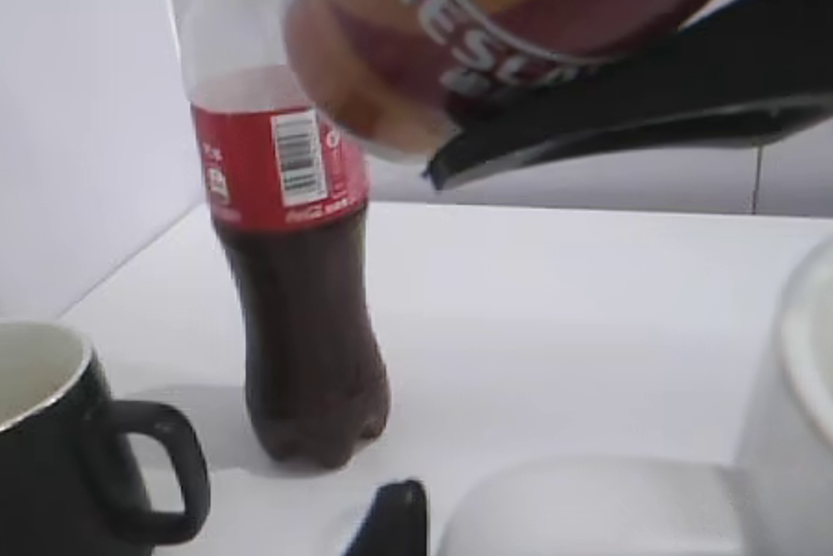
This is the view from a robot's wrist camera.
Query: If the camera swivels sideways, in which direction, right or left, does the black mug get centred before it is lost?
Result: Left.
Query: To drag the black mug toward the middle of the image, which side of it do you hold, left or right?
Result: Right.
